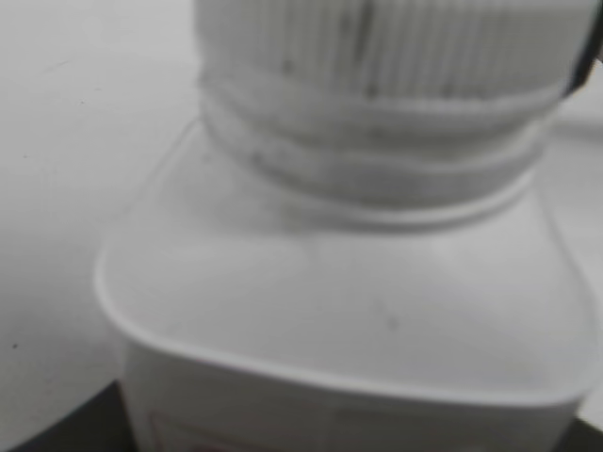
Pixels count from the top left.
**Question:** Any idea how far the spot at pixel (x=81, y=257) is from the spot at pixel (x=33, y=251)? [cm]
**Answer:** 2.1

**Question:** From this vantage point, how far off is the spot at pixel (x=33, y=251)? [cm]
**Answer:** 21.2

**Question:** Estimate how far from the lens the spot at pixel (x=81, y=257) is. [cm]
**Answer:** 21.2

